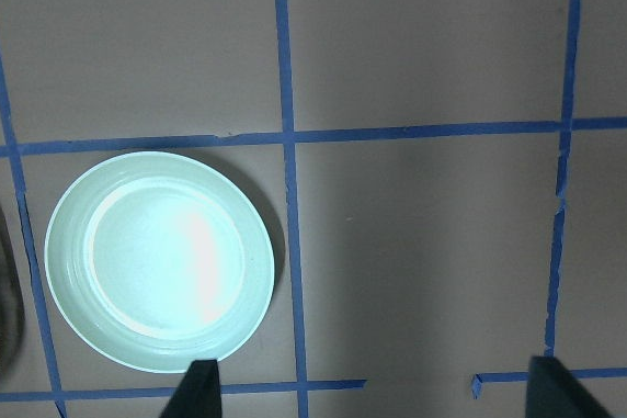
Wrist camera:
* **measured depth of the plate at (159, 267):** 18.4 in
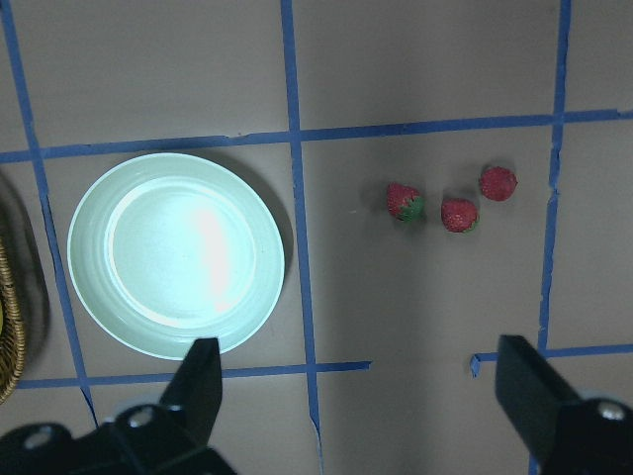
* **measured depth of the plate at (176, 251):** 17.5 in
